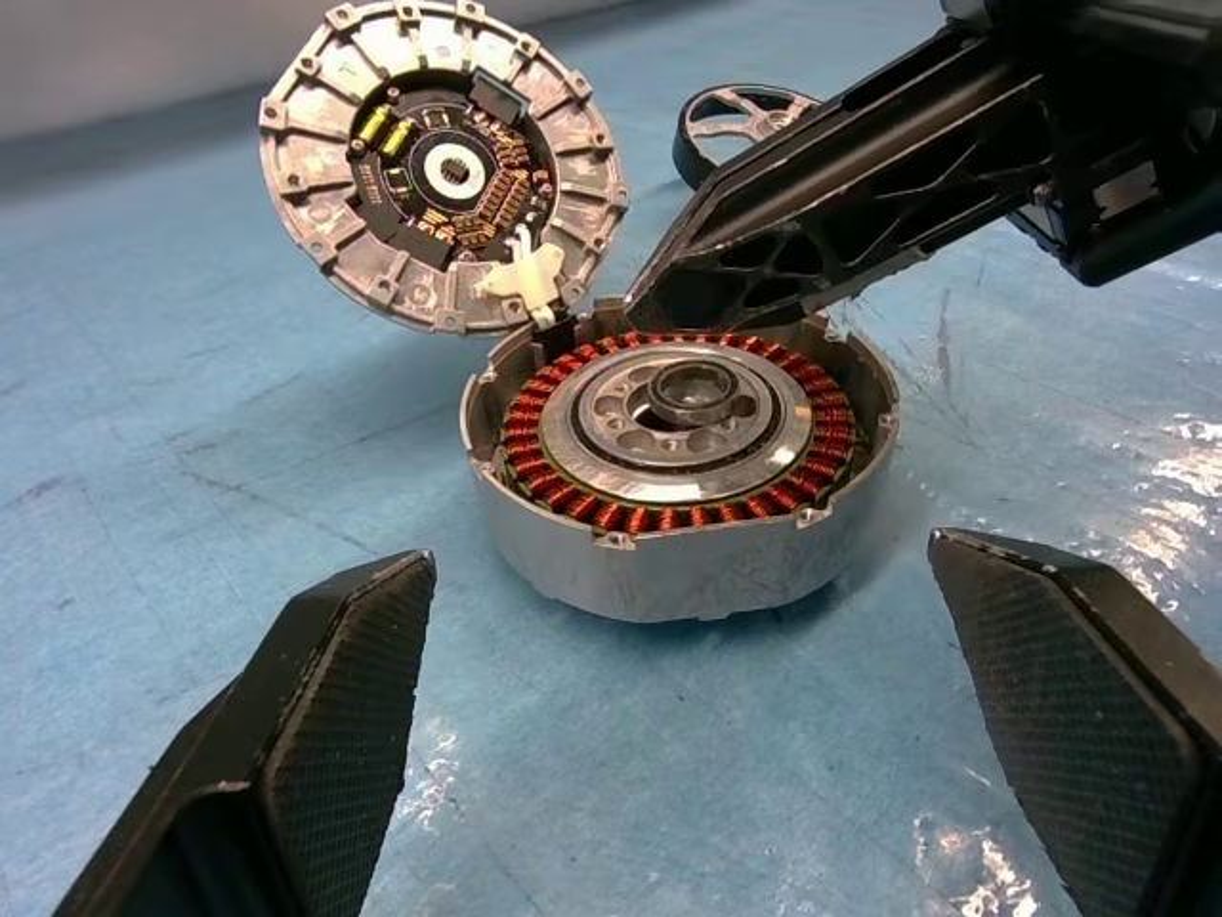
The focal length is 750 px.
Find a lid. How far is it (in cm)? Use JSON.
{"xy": [443, 170], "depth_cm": 19.4}
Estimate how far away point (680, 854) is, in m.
0.121
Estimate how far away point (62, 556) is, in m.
0.183
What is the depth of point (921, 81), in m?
0.116
